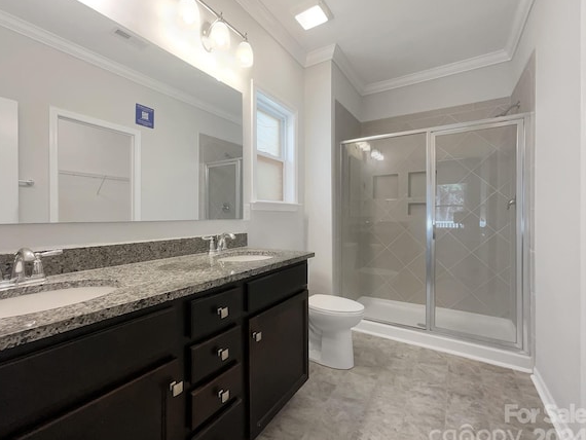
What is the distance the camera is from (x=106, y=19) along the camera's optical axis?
1.13m

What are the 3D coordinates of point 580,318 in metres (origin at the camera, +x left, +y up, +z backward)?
(-1.20, -0.41, -1.21)

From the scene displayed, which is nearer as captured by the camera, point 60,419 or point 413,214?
point 60,419

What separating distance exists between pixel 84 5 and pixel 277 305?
59.2 inches

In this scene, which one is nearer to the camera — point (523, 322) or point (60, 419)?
point (60, 419)

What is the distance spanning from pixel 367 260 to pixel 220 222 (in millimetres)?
1943

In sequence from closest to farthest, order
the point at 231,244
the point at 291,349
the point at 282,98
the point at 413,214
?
the point at 291,349 → the point at 231,244 → the point at 282,98 → the point at 413,214

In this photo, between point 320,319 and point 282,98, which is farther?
point 282,98

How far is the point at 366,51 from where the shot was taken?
8.45 ft

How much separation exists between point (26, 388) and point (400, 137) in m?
2.92

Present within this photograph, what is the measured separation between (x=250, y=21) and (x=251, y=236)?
1.55 meters

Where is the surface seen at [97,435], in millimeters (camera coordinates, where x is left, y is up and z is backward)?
(469, -514, -641)

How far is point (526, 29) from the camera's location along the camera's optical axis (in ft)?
6.78

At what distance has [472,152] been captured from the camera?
99.6 inches

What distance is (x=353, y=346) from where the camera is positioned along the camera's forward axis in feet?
7.36

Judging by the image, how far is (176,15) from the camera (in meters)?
1.43

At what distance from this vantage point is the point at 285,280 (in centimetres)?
139

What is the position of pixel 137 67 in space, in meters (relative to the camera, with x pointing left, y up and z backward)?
(0.75, 0.73, -1.28)

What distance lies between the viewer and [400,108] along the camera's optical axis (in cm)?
318

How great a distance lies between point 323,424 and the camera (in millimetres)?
1433

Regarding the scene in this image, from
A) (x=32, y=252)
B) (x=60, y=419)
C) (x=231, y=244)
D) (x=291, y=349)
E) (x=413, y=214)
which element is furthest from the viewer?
(x=413, y=214)

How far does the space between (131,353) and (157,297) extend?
150 millimetres

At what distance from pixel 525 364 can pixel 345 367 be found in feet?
4.03
